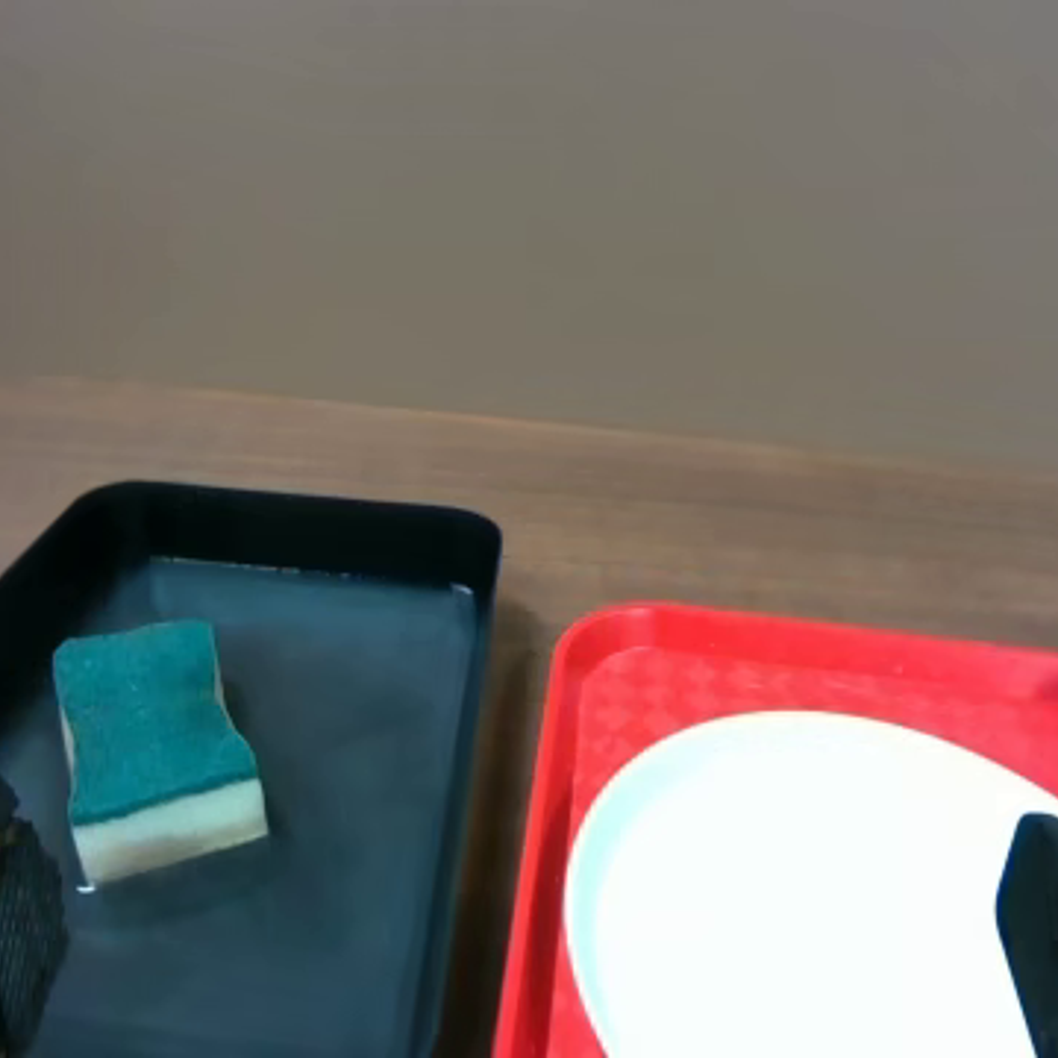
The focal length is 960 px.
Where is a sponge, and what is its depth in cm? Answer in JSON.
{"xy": [163, 765], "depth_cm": 28.9}
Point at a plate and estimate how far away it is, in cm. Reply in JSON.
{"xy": [792, 850], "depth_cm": 31.5}
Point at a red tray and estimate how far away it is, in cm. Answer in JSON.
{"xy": [659, 665], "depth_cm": 39.9}
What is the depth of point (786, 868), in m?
0.31
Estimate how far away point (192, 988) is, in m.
0.26
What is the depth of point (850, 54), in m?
0.50
